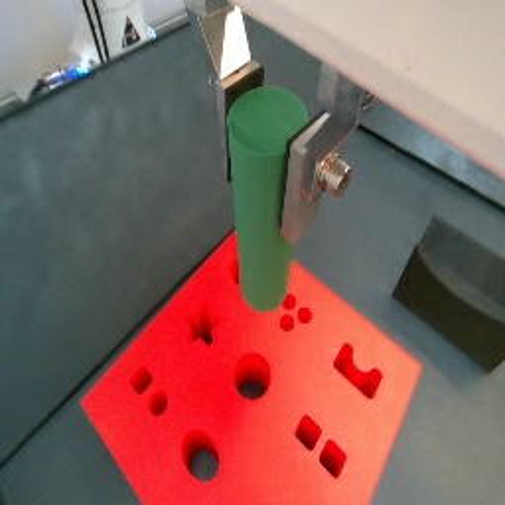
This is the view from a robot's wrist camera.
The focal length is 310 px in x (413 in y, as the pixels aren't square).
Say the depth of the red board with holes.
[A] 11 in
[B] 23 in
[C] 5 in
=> A
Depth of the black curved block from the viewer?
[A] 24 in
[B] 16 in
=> B
